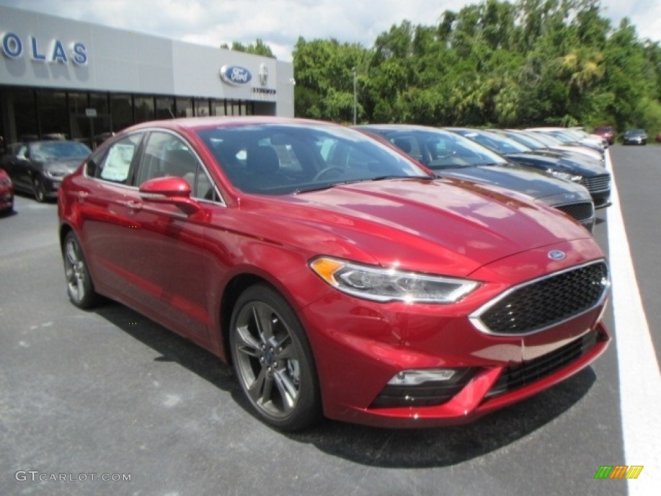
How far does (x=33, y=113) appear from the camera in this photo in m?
24.2

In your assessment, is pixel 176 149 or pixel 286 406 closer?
pixel 286 406

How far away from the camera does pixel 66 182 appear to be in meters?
5.42

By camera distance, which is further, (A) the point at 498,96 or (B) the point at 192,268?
(A) the point at 498,96

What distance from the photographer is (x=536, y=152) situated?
414 inches

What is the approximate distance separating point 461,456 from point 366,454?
0.44m

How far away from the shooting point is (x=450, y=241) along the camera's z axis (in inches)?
109

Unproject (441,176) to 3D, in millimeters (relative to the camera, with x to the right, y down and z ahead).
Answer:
(813, -524, 4445)

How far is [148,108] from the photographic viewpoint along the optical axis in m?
28.4

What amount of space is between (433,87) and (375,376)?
2781 inches

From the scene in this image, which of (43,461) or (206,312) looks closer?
(43,461)

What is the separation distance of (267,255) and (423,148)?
183 inches

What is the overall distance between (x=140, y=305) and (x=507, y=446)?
2616 millimetres

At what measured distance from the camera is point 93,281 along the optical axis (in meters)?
4.94

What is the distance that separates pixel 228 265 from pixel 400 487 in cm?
139

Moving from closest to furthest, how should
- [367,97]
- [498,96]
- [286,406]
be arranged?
[286,406] < [498,96] < [367,97]

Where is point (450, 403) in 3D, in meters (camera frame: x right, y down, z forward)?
(0.52, 0.67, 2.61)

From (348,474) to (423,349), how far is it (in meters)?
0.68

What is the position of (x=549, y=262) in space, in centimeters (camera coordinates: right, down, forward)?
(100, 7, 279)

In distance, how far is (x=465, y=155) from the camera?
24.2 feet

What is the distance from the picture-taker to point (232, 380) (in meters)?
3.75

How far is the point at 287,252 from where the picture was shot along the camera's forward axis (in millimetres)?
2879

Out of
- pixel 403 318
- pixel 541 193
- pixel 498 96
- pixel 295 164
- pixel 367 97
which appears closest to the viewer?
pixel 403 318
